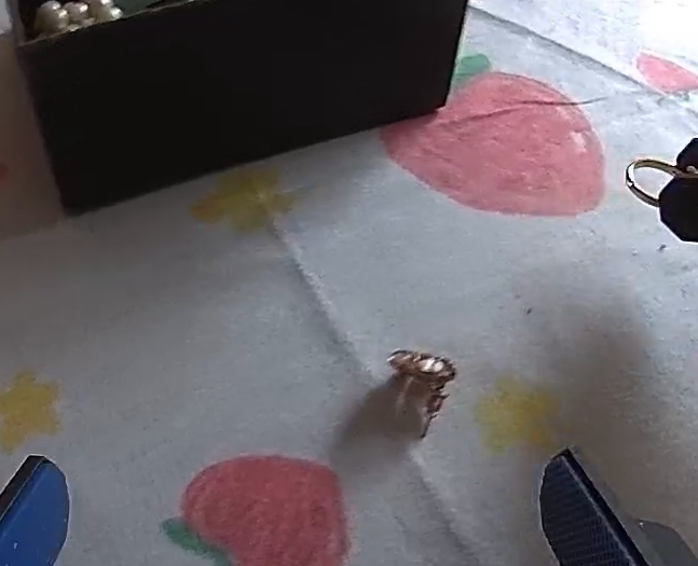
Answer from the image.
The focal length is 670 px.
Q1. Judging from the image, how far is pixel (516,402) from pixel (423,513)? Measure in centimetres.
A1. 3.6 centimetres

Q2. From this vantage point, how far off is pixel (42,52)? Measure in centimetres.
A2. 13.1 centimetres

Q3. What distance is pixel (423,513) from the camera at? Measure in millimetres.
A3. 132 millimetres

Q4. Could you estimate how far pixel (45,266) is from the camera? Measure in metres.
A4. 0.162 metres

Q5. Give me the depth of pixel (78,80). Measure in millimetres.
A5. 142 millimetres

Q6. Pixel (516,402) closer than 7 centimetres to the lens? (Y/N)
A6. N

